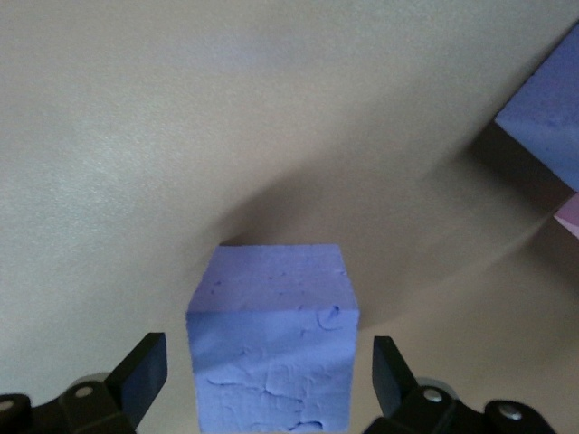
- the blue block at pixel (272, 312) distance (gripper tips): 5.2 centimetres
